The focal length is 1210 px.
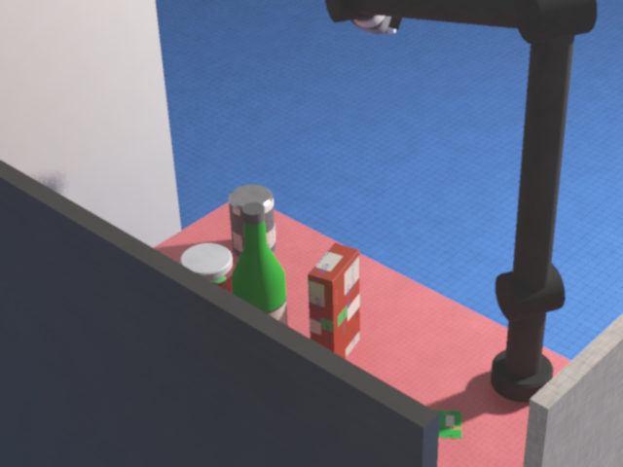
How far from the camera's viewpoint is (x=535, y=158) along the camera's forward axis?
151.2cm

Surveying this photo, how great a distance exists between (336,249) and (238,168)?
194.1 centimetres

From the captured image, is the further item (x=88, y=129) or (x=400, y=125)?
(x=400, y=125)

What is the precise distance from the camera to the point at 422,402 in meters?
1.737

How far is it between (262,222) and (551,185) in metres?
0.384

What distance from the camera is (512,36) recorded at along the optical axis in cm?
432.8

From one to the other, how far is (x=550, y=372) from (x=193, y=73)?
2664 millimetres

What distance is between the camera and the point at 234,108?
3.966m

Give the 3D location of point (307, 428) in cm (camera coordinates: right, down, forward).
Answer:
(-0.4, 16.6, 102.5)

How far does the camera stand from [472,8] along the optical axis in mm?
1494

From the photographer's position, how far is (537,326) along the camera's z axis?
1.670 m

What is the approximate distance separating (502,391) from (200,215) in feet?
6.100

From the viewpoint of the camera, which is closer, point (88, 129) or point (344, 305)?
point (344, 305)

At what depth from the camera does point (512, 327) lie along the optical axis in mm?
1683

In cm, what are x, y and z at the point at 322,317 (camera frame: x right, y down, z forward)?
(1.6, 12.2, 174.3)

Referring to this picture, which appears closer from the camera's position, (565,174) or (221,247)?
(221,247)

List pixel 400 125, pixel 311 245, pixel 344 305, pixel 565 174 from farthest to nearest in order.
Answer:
pixel 400 125, pixel 565 174, pixel 311 245, pixel 344 305

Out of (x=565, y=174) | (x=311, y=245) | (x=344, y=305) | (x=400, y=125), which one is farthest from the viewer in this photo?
(x=400, y=125)

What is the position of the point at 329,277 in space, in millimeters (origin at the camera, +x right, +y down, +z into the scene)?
(25, 62, 1702)

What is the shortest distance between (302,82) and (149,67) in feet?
6.395

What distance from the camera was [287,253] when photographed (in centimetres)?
203.9

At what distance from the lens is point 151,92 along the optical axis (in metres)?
2.206

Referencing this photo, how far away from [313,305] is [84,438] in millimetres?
470
